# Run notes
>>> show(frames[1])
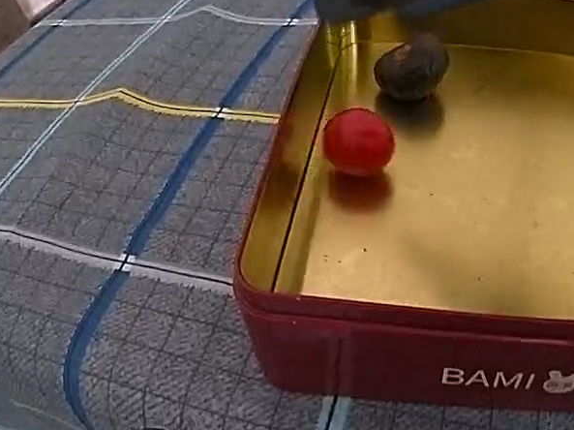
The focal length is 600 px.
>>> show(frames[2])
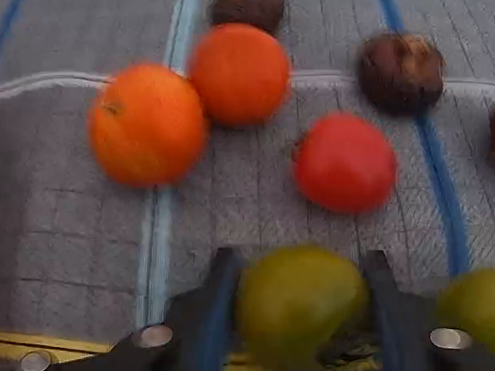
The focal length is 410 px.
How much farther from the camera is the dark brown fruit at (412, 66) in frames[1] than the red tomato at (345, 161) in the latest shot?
16.3 centimeters
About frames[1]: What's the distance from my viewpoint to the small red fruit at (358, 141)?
24.8 centimeters
